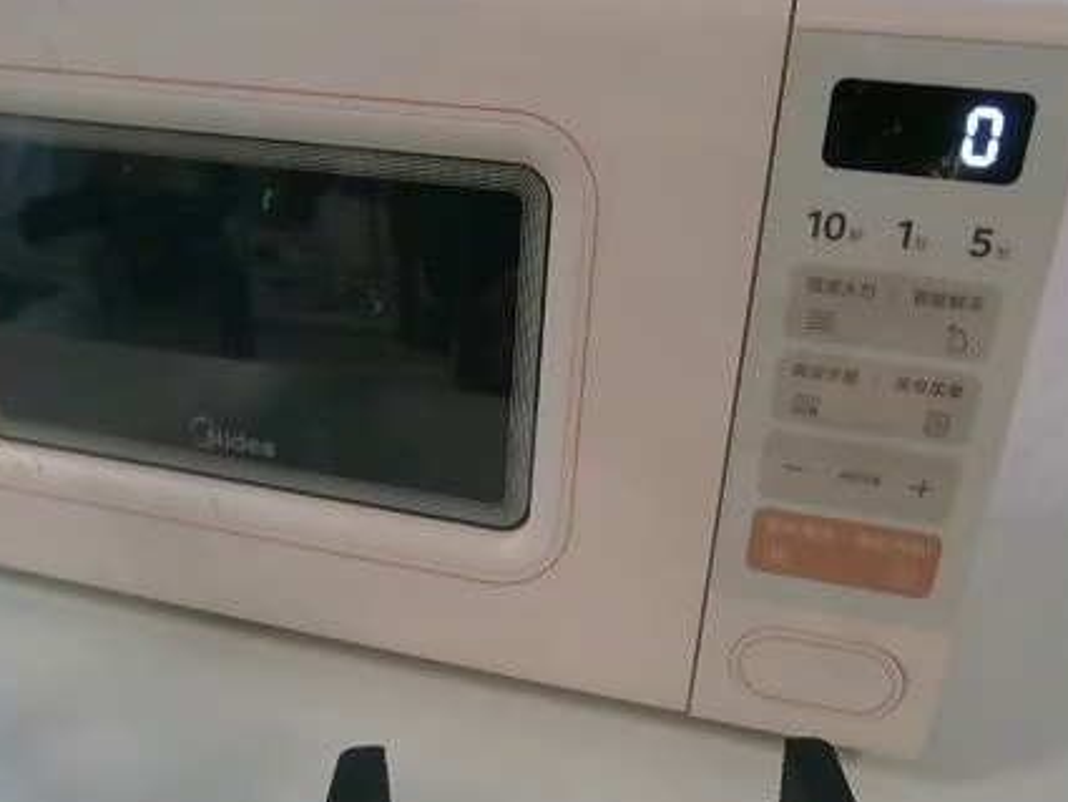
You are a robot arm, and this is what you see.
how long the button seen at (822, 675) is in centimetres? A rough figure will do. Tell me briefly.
Around 6 centimetres, longest side.
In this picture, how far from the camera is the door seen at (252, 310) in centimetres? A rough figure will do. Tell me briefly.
Estimated at 34 centimetres.
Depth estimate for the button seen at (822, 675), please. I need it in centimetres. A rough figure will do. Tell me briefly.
Roughly 33 centimetres from the viewpoint.
